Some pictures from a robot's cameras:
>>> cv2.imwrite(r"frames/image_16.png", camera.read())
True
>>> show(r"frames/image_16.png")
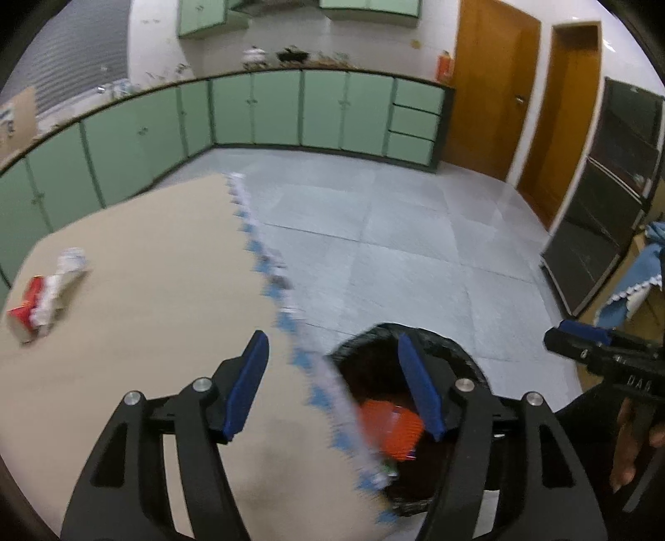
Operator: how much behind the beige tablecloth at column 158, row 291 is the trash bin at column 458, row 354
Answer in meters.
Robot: ~0.208 m
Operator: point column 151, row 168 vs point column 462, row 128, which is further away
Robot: point column 462, row 128
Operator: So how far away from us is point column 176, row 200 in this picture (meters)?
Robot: ~0.355 m
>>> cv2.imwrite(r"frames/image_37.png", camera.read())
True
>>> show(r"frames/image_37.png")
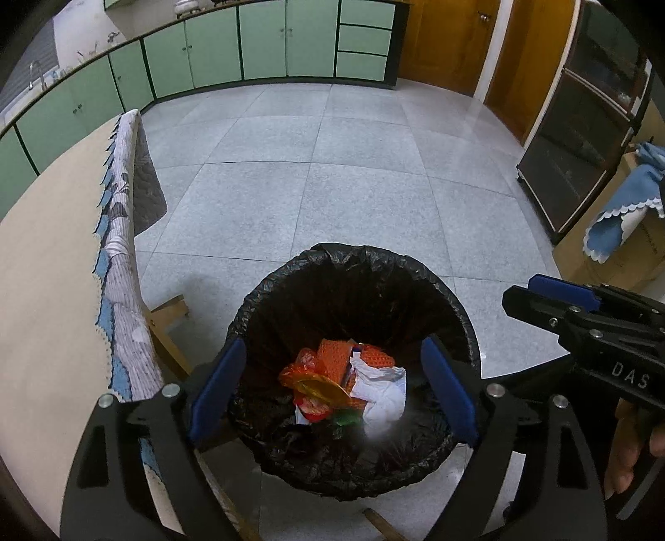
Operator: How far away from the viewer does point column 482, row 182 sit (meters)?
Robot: ~1.016 m
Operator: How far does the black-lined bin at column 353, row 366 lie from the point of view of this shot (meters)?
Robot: ~0.433 m
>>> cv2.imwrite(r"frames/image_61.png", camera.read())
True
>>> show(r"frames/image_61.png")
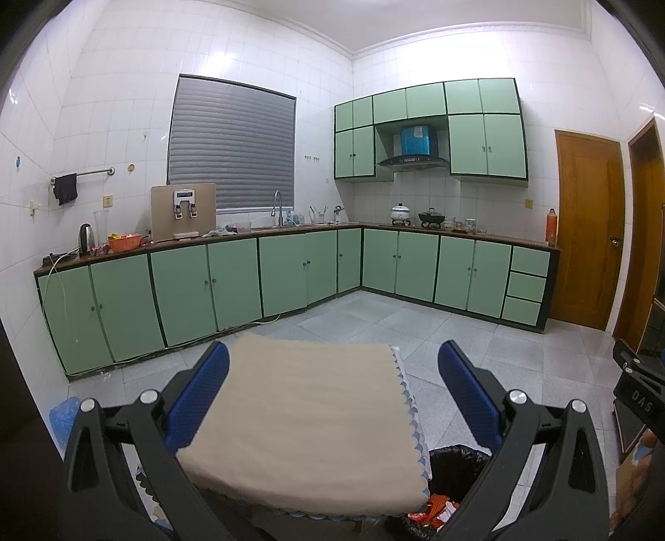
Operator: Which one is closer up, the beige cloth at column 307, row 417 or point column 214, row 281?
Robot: the beige cloth at column 307, row 417
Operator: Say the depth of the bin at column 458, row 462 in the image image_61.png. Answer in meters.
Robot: ~0.546 m
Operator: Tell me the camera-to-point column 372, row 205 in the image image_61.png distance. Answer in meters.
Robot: ~3.411 m
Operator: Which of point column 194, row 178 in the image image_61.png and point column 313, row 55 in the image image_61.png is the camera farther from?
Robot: point column 313, row 55 in the image image_61.png
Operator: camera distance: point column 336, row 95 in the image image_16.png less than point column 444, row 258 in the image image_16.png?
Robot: nope
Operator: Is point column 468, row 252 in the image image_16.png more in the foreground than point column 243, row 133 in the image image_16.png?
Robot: yep
